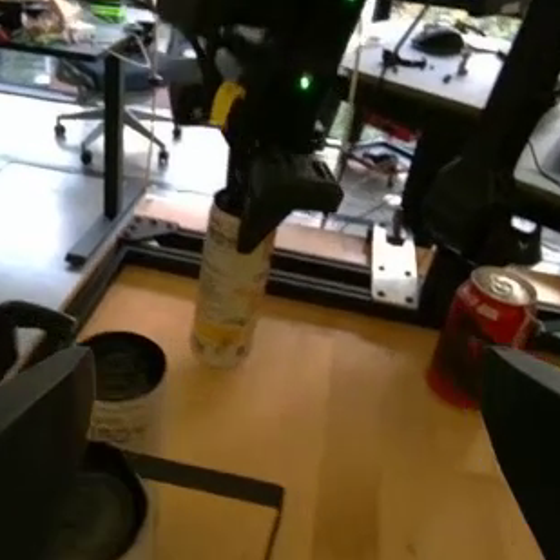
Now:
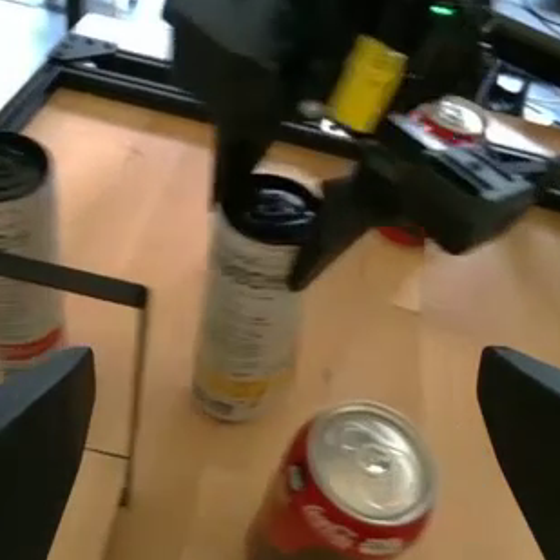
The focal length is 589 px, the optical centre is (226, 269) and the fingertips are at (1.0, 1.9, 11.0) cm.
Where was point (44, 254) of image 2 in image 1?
[155, 447]
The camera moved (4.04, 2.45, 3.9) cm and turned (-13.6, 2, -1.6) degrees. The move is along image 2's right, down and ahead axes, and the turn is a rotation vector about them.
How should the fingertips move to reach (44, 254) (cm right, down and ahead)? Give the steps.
Same point in image 1: (155, 447)
Lens distortion: small
Without the rotation = (155, 447) rotated by (13.6, -2, 1.6) degrees = (134, 300)
Disparity in x = 134 − 44 = 90 px
Pixels from centre = 134 − 226 = -92 px
Depth = (focal length × move right − pixels from centre × move ahead) / disparity = (589 × 4.04 − (-92) × 3.9) / 90 = (2379.56 − (-358.8)) / 90 = 2738.36 / 90 = 30.4 cm
Right of the camera = (x − centre x) × depth / focal length = (44 − 226) × 30.4 / 589 = -9.4 cm
Down from the camera = (y − centre y) × depth / focal length = (254 − 269) × 30.4 / 589 = -0.8 cm
Offset = (right, down, depth) − fingertips = (-9.4, -0.8, 30.4) − (1.0, 1.9, 11.0) = (-10.4, -2.7, 19.4) cm
Is that point where the fingertips would close? no
